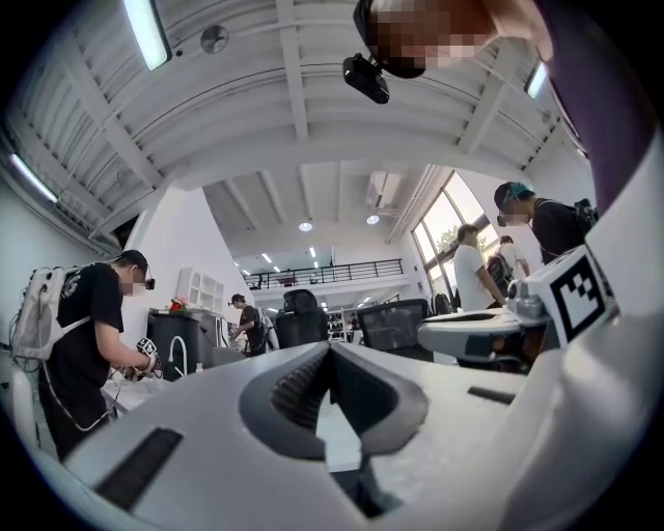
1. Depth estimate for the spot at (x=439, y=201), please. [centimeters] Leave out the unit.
436.0
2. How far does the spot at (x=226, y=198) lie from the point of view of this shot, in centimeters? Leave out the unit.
493.2
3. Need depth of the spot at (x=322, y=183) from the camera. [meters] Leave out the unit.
5.376
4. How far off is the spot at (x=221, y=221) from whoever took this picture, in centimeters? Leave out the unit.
583.1
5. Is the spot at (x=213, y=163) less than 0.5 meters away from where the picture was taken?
no
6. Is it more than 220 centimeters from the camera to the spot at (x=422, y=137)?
no
